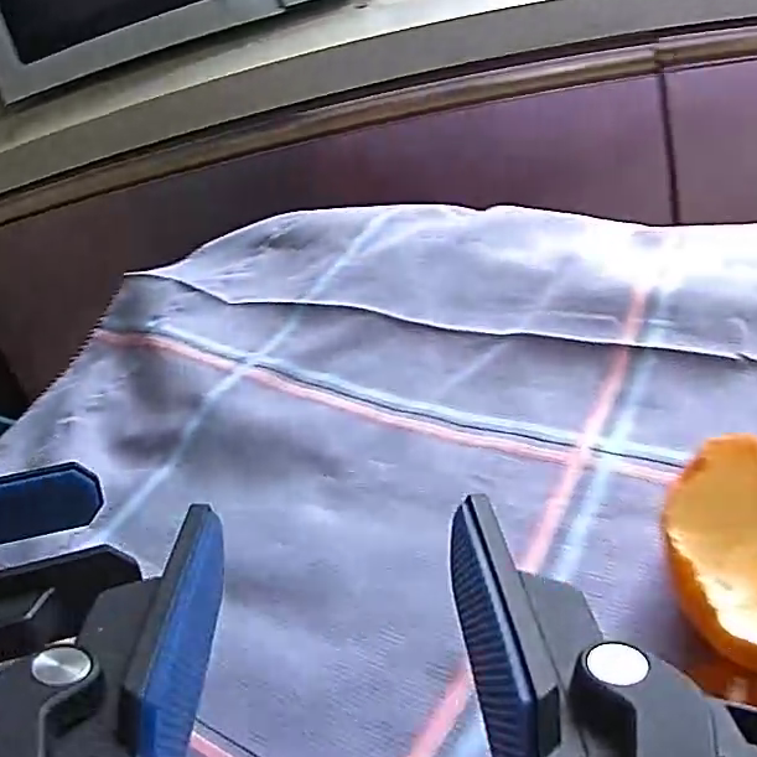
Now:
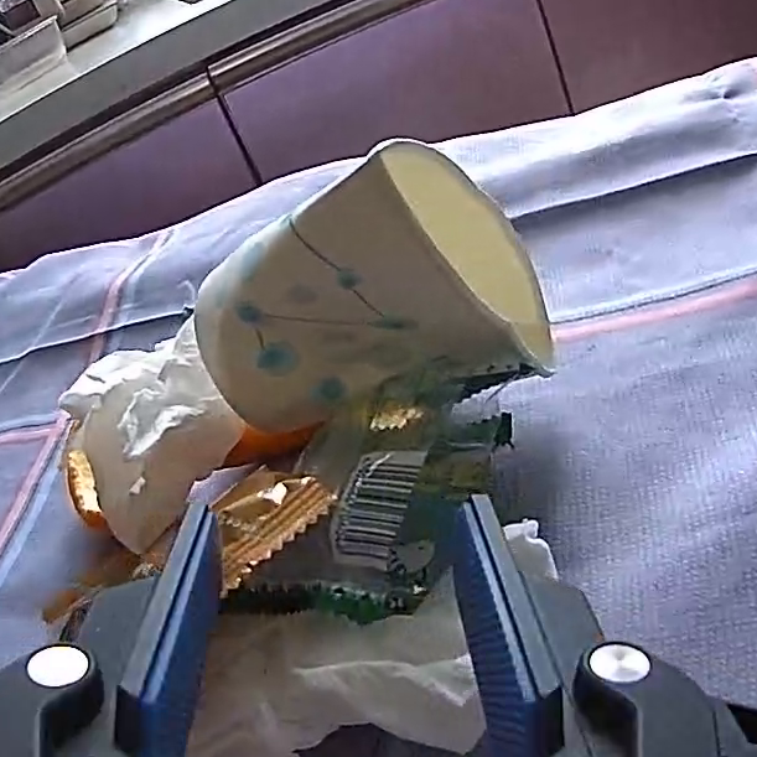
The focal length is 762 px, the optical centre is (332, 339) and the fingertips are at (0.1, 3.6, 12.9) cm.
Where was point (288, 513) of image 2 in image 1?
out of view
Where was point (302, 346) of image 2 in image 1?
out of view
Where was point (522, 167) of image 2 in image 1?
out of view
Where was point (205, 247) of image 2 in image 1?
[755, 282]
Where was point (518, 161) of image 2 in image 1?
out of view
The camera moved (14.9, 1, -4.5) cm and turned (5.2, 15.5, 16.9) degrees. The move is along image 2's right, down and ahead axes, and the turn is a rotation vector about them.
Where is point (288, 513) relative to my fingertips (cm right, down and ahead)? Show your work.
In image 1: out of view, so can't triangulate
Depth ~ 15.8 cm
Right of the camera = (x - centre x) * depth / focal length = (288 - 332) * 15.8 / 762 = -0.9 cm
Down from the camera = (y - centre y) * depth / focal length = (513 - 339) * 15.8 / 762 = 3.6 cm
From the fingertips = (right, down, depth) - fingertips = (-0.9, 3.6, 15.8) - (0.1, 3.6, 12.9) = (-1.0, 0.0, 2.9) cm
Between the fingers? no
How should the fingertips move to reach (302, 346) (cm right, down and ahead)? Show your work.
In image 1: out of view, so can't triangulate
Depth ~ 18.7 cm
Right of the camera = (x - centre x) * depth / focal length = (302 - 332) * 18.7 / 762 = -0.7 cm
Down from the camera = (y - centre y) * depth / focal length = (346 - 339) * 18.7 / 762 = 0.2 cm
From the fingertips = (right, down, depth) - fingertips = (-0.7, 0.2, 18.7) - (0.1, 3.6, 12.9) = (-0.8, -3.4, 5.8) cm
Between the fingers? no
